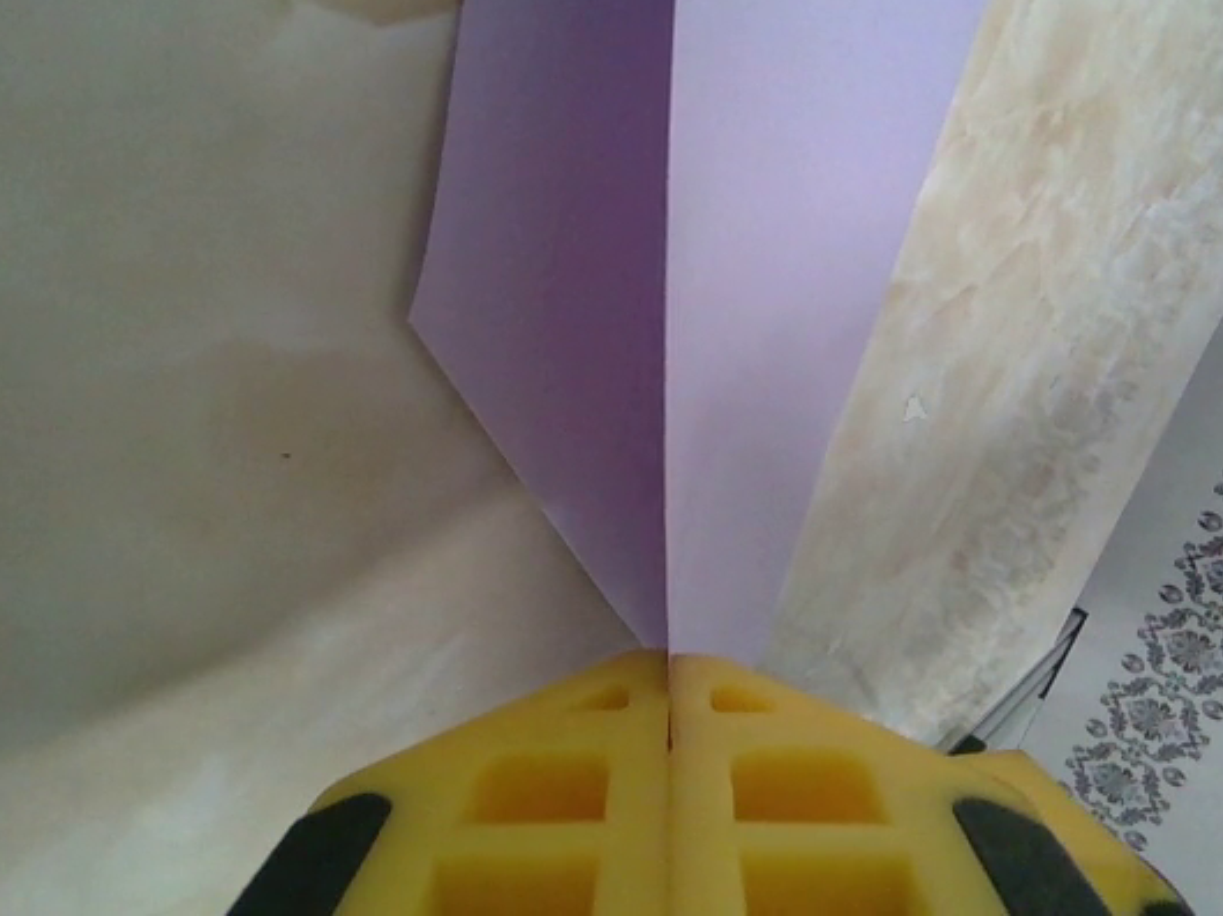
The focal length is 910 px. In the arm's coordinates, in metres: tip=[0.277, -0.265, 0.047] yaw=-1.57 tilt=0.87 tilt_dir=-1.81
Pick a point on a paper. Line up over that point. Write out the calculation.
Paper: at (643, 359)
Going straight down, the gripper lands at: (469, 545)
Gap right in the image ≈ 0.003 m
Gap up in the image ≈ 0.040 m
Image right, in the arm's axes = (cos(yaw), sin(yaw)) = (cos(-1.57), sin(-1.57)) = (0.001, -1.000)
Image up, in the arm's axes = (-sin(yaw), cos(yaw)) = (1.000, 0.001)
Move = gap right · image right + gap up · image up = 0.003 · (0.001, -1.000) + 0.040 · (1.000, 0.001) = (0.040, -0.003) m
Target = tip + move = (0.277, -0.265) + (0.040, -0.003) = (0.317, -0.268) m
Length of the move = √(0.040² + (-0.003)²) = 0.040 m
Lined up before moving (within 0.02 m)? 0.040 ≥ 0.02, so no
